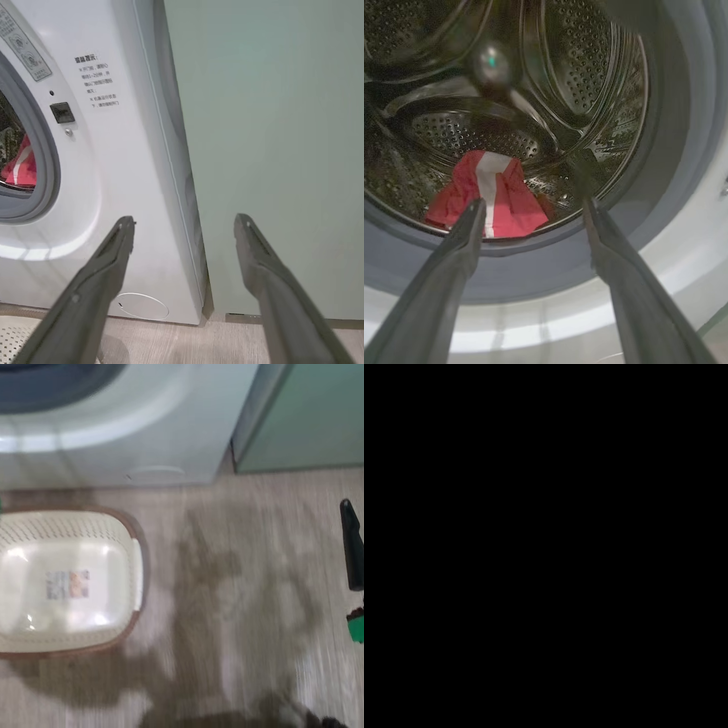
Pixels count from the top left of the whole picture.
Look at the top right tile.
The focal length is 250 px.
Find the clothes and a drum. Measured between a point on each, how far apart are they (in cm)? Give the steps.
Clothes: at (512, 202), depth ≈ 32.5 cm
Drum: at (572, 76), depth ≈ 50.4 cm
Gap in the image plane ≈ 25.6 cm
Depth gap = 50.4 - 32.5 = 17.9 cm
Straight-line distance = sqrt(gap in the image plane^2 + depth gap^2) = sqrt(25.6^2 + 17.9^2) = 31.2 cm
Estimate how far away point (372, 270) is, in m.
0.220
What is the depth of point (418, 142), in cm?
53.8
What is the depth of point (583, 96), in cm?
53.3
